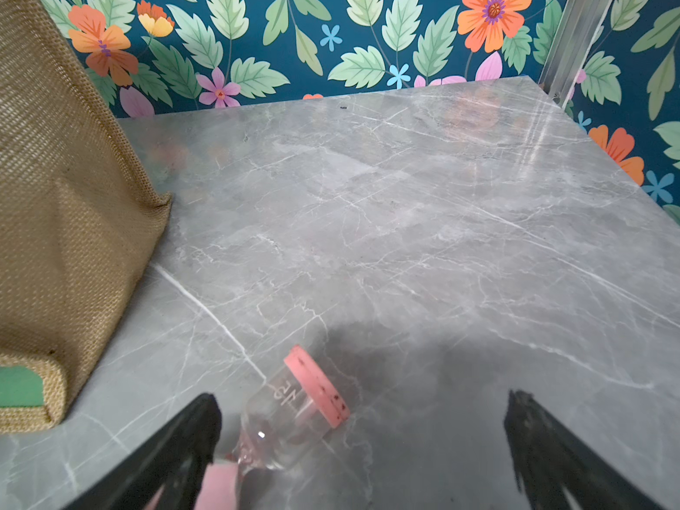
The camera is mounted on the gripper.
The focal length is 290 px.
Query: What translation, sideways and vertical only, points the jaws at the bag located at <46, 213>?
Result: Left: 16.3 centimeters, then up: 3.3 centimeters.
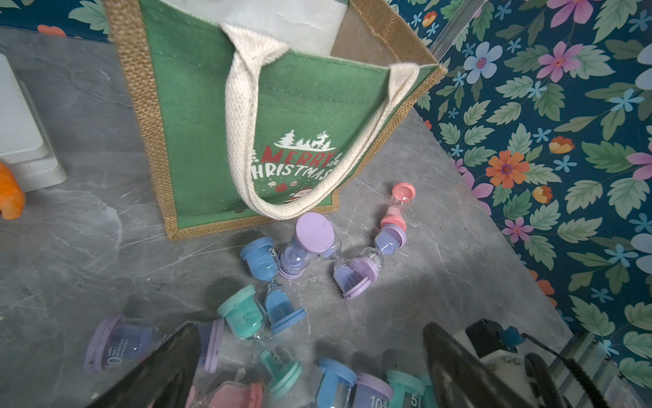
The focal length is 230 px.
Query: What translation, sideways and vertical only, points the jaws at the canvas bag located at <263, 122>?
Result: Left: 3.9 centimeters, then up: 6.2 centimeters.
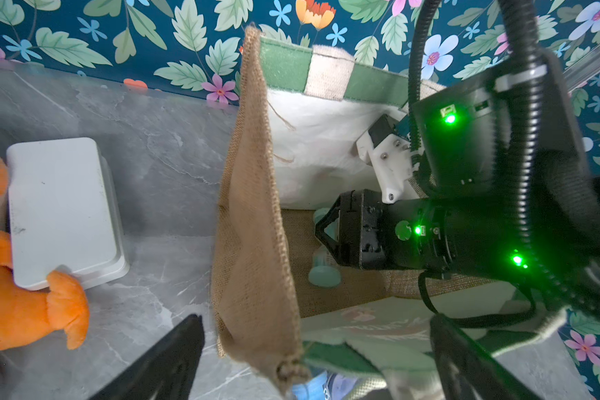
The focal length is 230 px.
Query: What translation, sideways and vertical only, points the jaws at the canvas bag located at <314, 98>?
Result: Left: 0.5 centimeters, then up: 6.7 centimeters.
